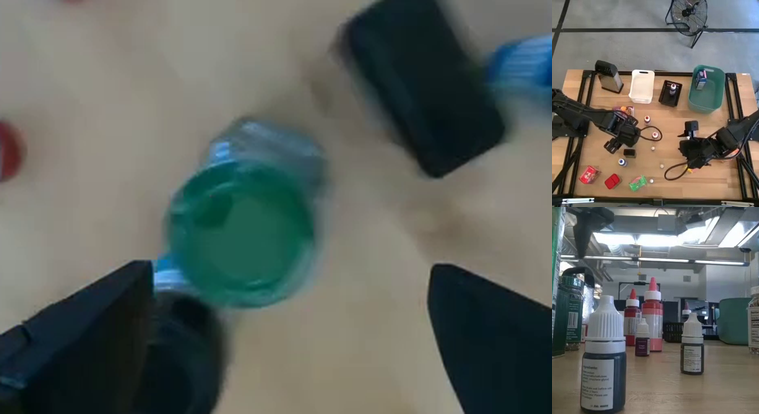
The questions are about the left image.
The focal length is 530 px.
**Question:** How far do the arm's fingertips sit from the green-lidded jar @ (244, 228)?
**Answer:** roughly 41 mm

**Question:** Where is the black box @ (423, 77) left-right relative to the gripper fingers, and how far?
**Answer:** 45 mm to the right or so.

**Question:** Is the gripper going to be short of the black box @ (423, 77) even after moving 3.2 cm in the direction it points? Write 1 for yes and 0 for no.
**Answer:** 1

